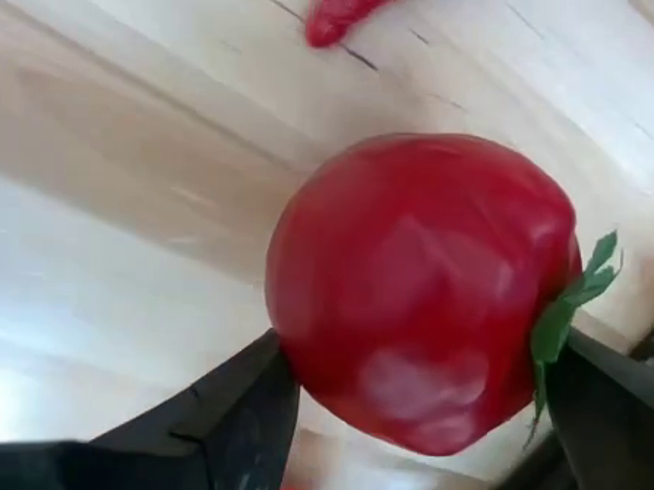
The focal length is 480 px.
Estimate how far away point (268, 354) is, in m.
0.088
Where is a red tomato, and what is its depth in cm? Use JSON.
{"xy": [423, 258], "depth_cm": 7.8}
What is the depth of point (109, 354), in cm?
13.6
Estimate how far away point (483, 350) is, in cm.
8.0
